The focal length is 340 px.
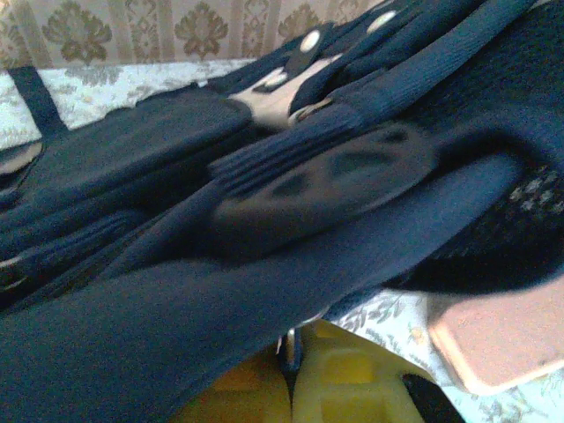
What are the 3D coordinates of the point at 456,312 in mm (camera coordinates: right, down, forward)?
(142, 83, 281)

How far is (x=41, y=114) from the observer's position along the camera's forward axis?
0.341 m

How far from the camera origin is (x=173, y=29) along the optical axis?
423mm

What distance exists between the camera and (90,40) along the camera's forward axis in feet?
1.299

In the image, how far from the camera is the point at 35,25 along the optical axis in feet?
1.201

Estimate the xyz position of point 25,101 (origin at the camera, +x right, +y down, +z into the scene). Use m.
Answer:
(-0.263, -0.112, 0.345)

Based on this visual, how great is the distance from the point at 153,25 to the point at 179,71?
60mm

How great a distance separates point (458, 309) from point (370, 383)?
260mm

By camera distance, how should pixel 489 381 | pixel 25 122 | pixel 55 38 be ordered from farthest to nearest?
pixel 55 38 > pixel 25 122 > pixel 489 381

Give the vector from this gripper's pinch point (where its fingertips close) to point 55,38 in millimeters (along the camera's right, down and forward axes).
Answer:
(-260, -230, 288)

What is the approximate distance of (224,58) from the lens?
48.1cm

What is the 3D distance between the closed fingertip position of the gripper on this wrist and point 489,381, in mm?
240

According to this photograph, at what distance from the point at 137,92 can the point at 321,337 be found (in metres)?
0.391

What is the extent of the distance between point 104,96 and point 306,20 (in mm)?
291

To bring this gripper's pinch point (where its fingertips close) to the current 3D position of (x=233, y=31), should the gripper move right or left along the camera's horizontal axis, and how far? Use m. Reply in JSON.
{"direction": "left", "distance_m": 0.070}

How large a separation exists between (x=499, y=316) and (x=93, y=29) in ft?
1.660

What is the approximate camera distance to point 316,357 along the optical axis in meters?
0.070

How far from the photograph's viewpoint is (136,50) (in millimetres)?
426

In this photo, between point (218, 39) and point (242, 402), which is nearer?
point (242, 402)

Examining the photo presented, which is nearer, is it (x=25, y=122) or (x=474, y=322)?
(x=474, y=322)

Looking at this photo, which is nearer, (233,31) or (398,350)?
(398,350)

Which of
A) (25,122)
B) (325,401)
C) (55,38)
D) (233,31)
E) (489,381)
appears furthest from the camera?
(233,31)

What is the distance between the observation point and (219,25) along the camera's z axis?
1.450 feet

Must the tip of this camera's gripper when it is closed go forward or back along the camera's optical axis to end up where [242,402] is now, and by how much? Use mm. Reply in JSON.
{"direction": "back", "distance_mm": 37}

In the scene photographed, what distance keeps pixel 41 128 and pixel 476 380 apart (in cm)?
44.3

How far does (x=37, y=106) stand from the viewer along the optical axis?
1.133ft

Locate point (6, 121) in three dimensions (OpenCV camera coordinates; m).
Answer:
(-0.270, -0.088, 0.330)
